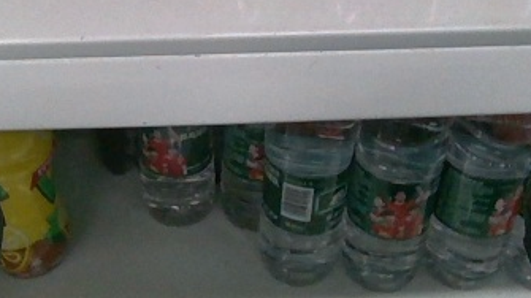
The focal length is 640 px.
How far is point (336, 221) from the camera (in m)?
0.47
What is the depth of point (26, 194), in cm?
46.1
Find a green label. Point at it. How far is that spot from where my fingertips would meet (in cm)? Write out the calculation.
Where the fingertips would meet: at (255, 216), depth ~ 10.0 cm
Green label: at (305, 206), depth ~ 45.4 cm
Ahead = object depth - fingertip depth = 45.4 - 10.0 = 35.4 cm
Right of the fingertips ~ 6.6 cm
Down from the fingertips ~ 7.4 cm
Total distance = sqrt(ahead**2 + right**2 + down**2) = sqrt(35.4**2 + 6.6**2 + 7.4**2) = 36.8 cm
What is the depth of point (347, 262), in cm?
50.1
